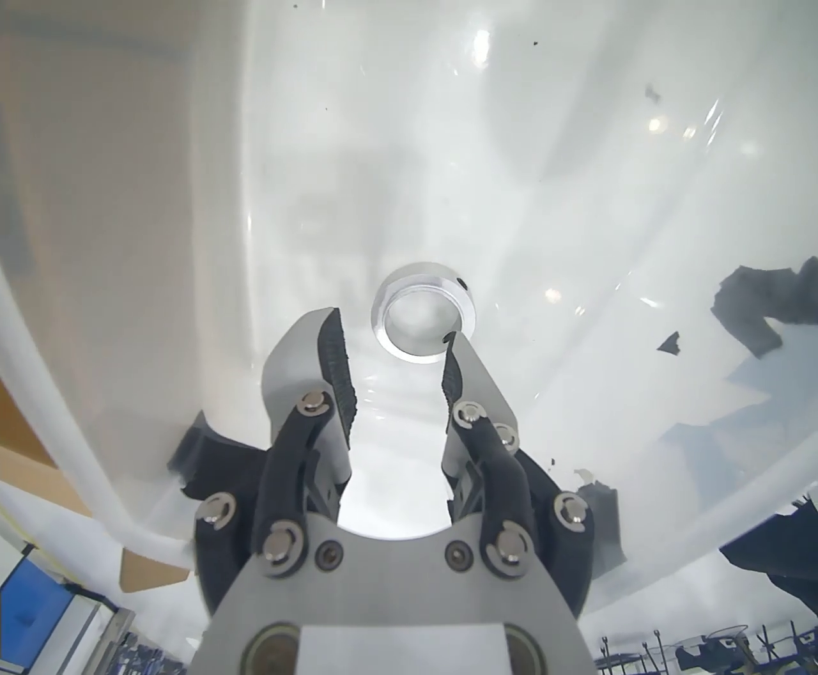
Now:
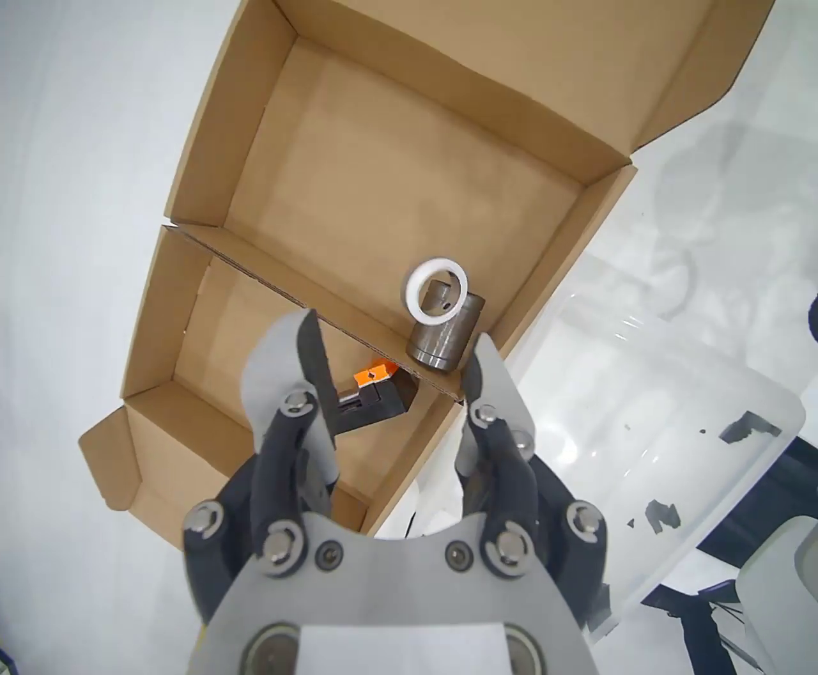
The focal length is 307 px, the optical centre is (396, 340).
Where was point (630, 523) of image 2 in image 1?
[665, 345]
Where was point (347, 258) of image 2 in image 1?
out of view
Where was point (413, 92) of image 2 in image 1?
out of view
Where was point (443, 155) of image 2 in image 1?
out of view
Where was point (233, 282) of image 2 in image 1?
out of view
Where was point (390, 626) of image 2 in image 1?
on the gripper
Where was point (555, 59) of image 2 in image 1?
out of view
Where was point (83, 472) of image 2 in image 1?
out of view
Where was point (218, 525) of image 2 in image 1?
on the gripper
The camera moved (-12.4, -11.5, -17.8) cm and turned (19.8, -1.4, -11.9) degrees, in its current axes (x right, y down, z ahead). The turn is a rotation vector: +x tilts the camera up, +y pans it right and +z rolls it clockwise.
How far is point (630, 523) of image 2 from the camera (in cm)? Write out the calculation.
In image 1: (665, 345)
Lens distortion: too large to triangulate
Depth by eye: about 28.1 cm
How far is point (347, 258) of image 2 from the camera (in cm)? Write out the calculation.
In image 1: out of view, so can't triangulate
Depth by eye: about 30.9 cm
